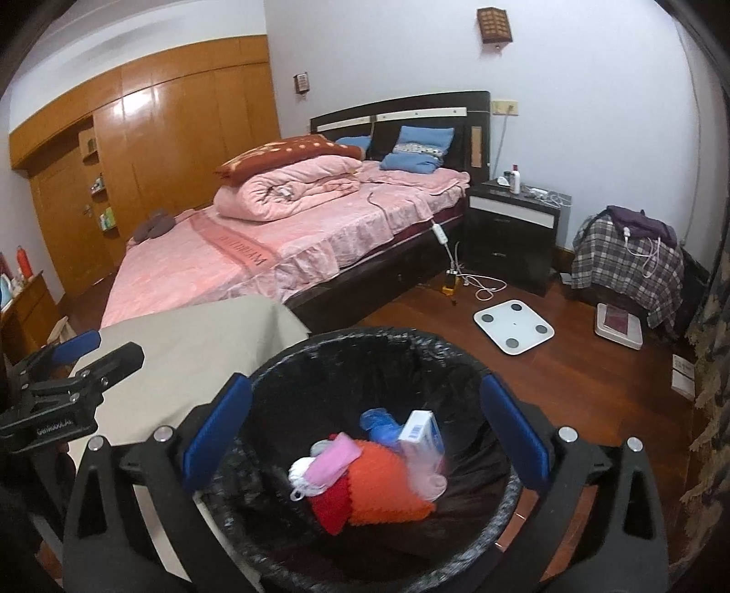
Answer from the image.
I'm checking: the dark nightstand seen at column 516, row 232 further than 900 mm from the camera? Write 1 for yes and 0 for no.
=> 1
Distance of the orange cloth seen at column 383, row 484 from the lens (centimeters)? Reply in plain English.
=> In camera coordinates, the orange cloth seen at column 383, row 484 has a depth of 28.6 cm.
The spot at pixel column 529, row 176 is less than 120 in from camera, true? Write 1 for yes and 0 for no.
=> 1
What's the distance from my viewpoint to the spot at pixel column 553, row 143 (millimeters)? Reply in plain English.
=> Relative to the camera, the spot at pixel column 553, row 143 sits at a depth of 1065 mm.
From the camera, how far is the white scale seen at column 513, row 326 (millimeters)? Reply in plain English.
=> The white scale seen at column 513, row 326 appears at a camera distance of 1049 mm.
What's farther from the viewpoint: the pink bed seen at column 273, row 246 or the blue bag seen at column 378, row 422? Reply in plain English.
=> In terms of distance to the camera, between the pink bed seen at column 273, row 246 and the blue bag seen at column 378, row 422 the larger belongs to the pink bed.
